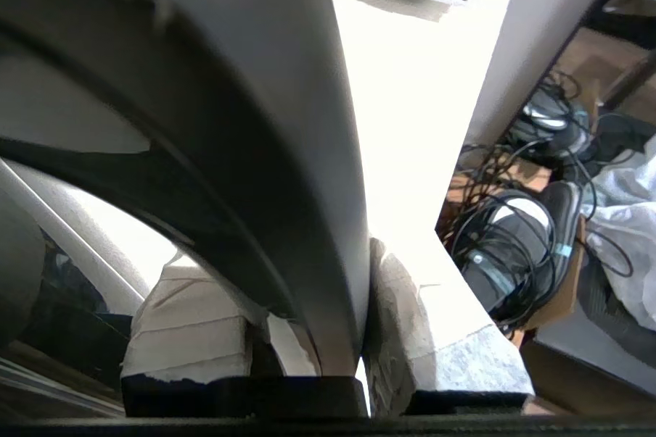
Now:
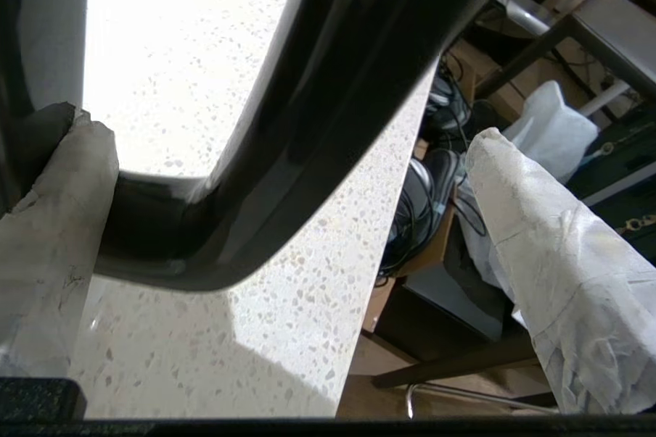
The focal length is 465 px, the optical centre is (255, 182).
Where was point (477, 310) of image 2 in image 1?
[635, 364]
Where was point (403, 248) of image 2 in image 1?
[526, 299]
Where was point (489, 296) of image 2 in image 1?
[652, 345]
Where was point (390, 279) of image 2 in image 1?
[517, 332]
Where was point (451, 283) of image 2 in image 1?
[596, 334]
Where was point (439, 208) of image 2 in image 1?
[564, 250]
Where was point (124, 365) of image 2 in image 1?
out of view
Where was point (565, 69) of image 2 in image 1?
out of view
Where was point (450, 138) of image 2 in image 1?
[574, 163]
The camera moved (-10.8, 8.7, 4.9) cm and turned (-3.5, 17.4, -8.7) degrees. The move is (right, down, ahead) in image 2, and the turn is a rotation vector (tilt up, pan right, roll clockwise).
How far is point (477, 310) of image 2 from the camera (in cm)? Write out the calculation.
Match in image 1: (635, 364)
Lens distortion: too large to triangulate
Depth by eye ≈ 96.9 cm
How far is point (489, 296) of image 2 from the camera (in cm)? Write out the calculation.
Match in image 1: (652, 345)
Lens distortion: too large to triangulate
Depth by eye ≈ 99.5 cm
